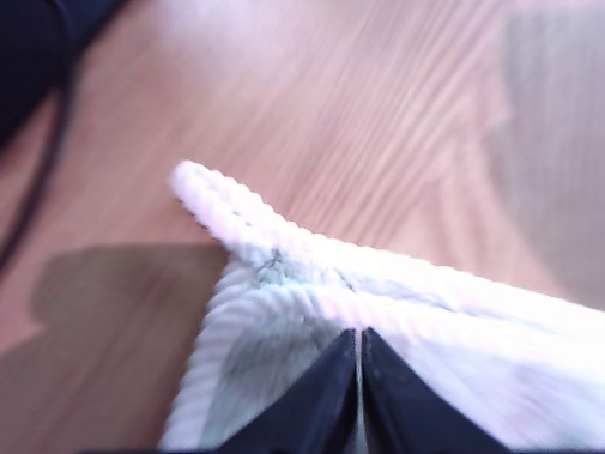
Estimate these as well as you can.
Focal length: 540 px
Give the depth of the spot at (545, 140) relative to the camera.
=> 20.0 cm.
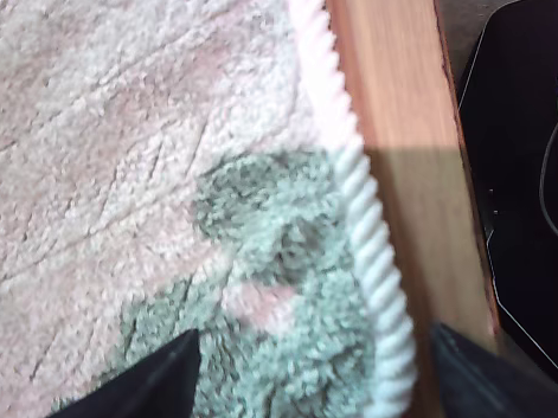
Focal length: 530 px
Give the depth of the spot at (418, 17) relative to the camera.
=> 14.1 cm.
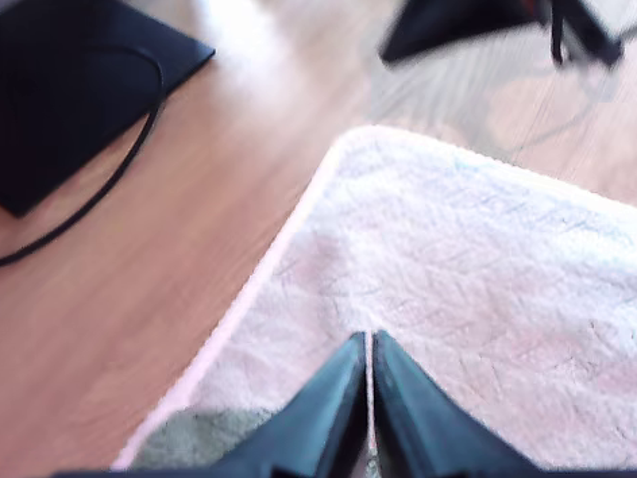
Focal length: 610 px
Give the depth of the spot at (342, 29) relative to the camera.
=> 46.1 cm.
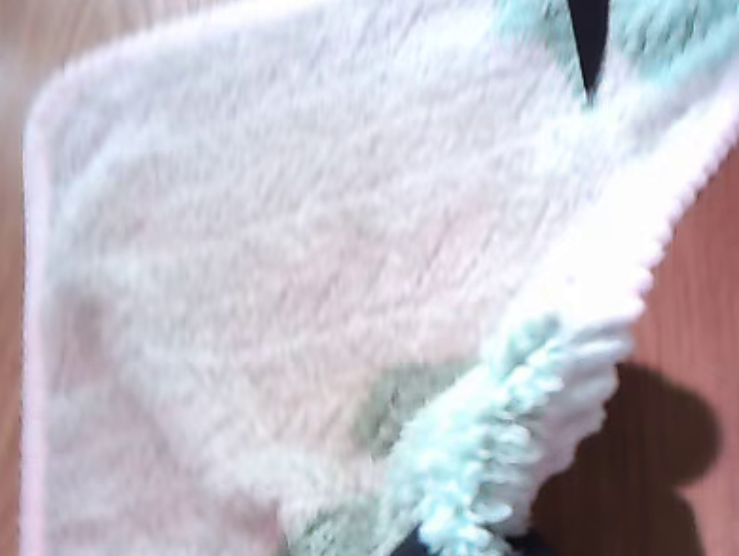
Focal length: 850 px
Give the depth of the spot at (163, 69) relative to the camera.
=> 32.6 cm.
